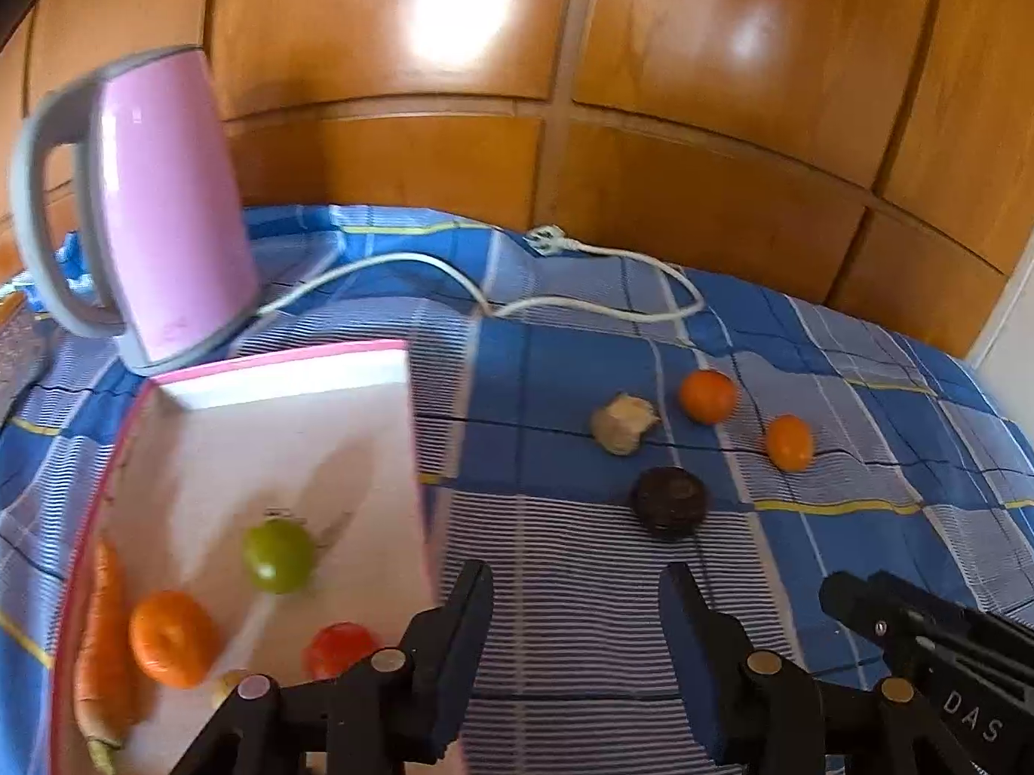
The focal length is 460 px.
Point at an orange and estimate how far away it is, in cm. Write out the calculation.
Location: (705, 392)
Edges: (681, 383), (733, 409)
Apparent size = sqrt((733 - 681)^2 + (409 - 383)^2) = 58 px
Real size: about 3.9 cm
Depth = focal length * real size / apparent size = 460 * 3.9 / 58 = 30.9 cm
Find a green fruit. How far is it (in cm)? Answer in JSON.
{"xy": [277, 549], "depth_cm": 15.6}
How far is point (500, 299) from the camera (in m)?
0.374
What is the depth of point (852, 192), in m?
0.418
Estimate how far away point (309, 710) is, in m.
0.064
